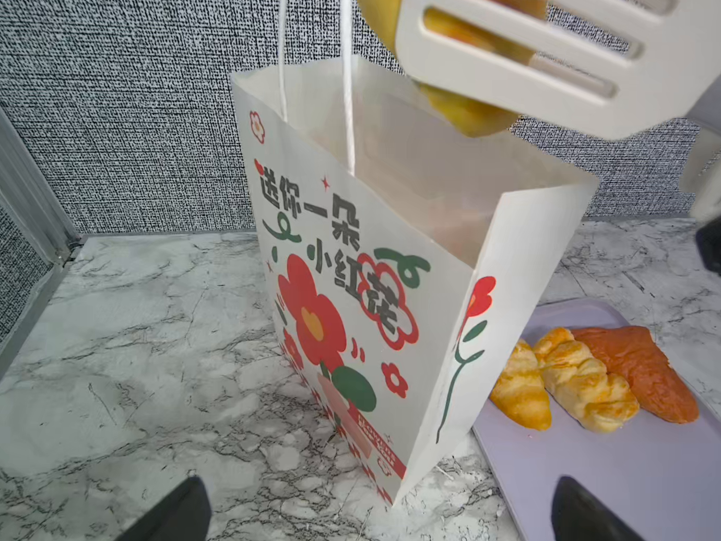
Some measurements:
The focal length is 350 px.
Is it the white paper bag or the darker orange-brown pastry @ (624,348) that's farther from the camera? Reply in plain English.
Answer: I think the darker orange-brown pastry.
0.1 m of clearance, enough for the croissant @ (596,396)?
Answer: yes
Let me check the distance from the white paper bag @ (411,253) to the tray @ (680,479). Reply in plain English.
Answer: ~0.394 m
